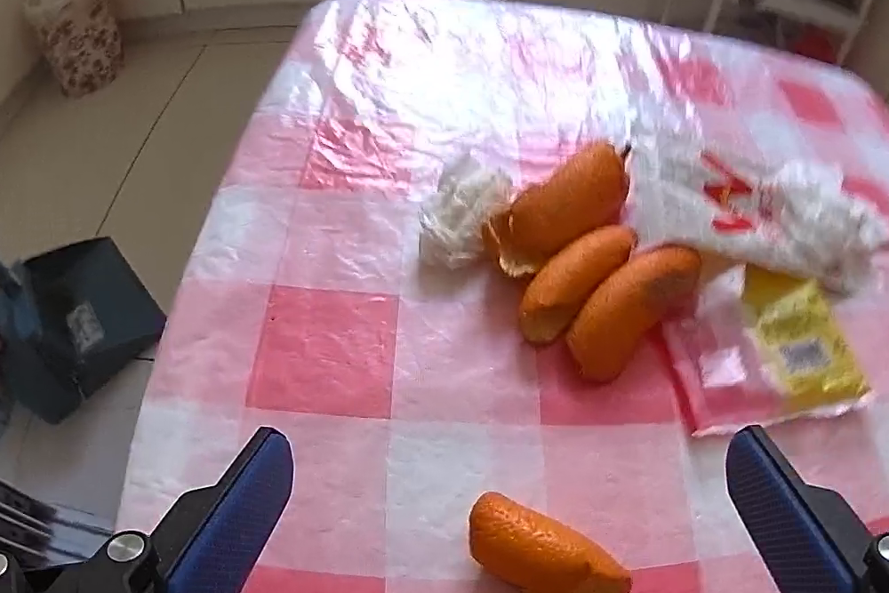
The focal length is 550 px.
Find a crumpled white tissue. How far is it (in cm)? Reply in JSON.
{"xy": [460, 219], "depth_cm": 23.4}
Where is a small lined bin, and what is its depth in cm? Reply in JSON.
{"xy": [71, 23], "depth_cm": 76.3}
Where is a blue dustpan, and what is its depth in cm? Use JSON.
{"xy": [76, 325], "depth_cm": 59.7}
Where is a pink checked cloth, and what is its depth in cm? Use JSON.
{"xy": [351, 343], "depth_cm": 20.5}
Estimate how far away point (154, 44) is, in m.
1.03
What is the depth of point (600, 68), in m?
0.35
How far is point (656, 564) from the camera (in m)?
0.17
